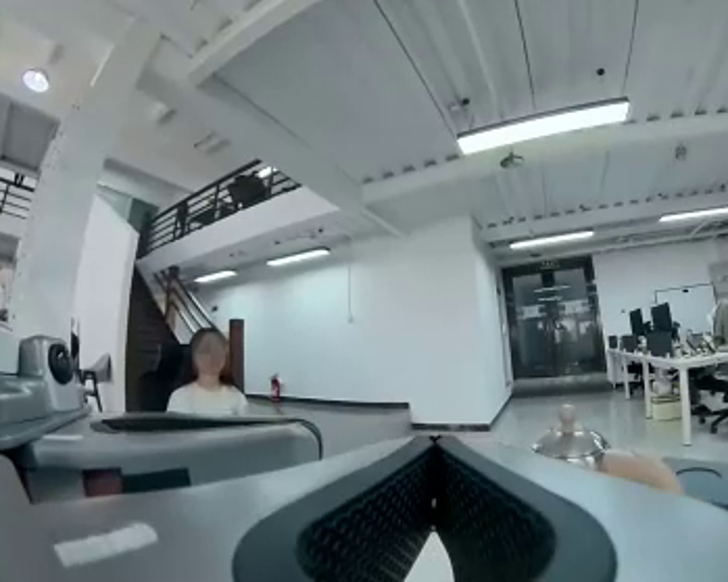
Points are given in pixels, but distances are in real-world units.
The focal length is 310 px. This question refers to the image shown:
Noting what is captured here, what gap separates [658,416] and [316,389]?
4.64 m

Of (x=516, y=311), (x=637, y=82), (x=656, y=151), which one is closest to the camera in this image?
(x=637, y=82)

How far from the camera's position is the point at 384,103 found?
2201 millimetres

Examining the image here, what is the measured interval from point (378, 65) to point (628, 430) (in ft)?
12.81

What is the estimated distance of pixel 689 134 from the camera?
5.418 feet

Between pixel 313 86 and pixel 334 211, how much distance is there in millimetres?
1599

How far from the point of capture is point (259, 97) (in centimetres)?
216.6

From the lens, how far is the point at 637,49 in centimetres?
125.7

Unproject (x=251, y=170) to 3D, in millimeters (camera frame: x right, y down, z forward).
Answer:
(-1833, -1885, 4917)

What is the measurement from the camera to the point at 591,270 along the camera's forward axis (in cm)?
412.4

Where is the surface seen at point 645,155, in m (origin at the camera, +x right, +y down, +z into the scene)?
(2.857, -1.468, 2.312)

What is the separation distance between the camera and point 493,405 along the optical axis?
380.4 cm

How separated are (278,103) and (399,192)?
1.45 metres

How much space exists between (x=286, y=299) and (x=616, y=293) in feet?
17.79

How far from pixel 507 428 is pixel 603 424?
1.13 metres

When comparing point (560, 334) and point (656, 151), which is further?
point (560, 334)

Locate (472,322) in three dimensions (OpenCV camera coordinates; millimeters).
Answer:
(1339, 399, 3774)

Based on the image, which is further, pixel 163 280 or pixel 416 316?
pixel 163 280

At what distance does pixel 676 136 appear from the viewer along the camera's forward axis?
67.97 inches

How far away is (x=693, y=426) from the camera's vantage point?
72.70 inches

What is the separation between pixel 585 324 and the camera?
160.70 inches

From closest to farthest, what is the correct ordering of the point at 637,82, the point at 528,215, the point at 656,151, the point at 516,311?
1. the point at 637,82
2. the point at 656,151
3. the point at 528,215
4. the point at 516,311

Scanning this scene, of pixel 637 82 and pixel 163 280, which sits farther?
pixel 163 280
